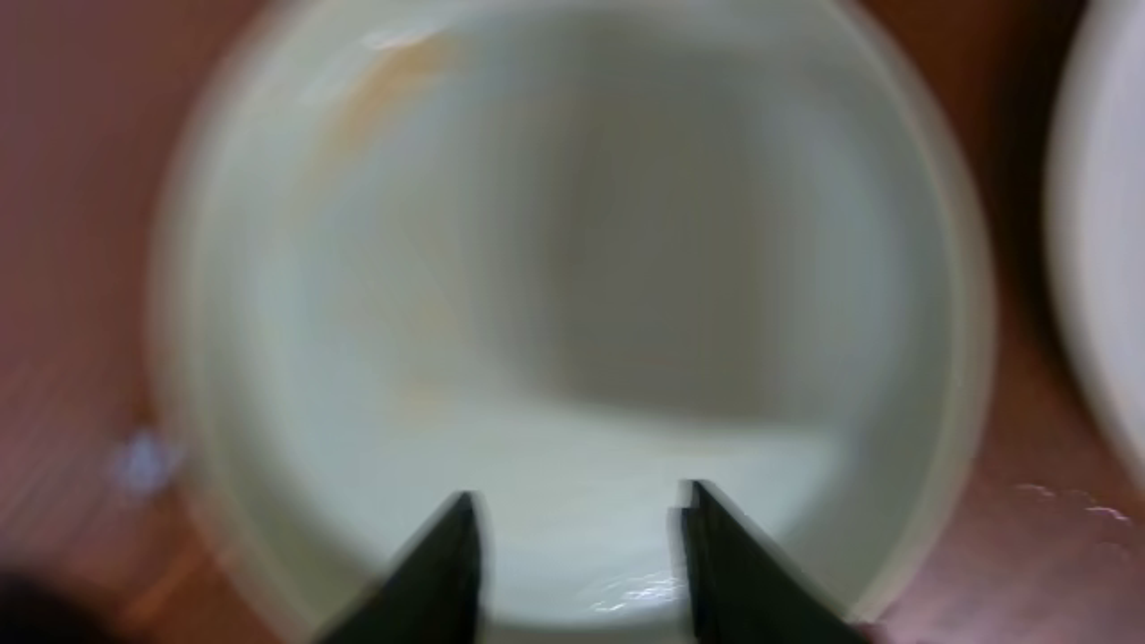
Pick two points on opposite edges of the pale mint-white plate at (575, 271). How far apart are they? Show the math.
Actual span ≈ 22.9 cm
Edges: (160, 320), (992, 320)
Apparent span = 992 − 160 = 832 px
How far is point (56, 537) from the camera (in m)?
0.208
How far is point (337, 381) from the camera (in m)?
0.158
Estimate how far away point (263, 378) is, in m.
0.160
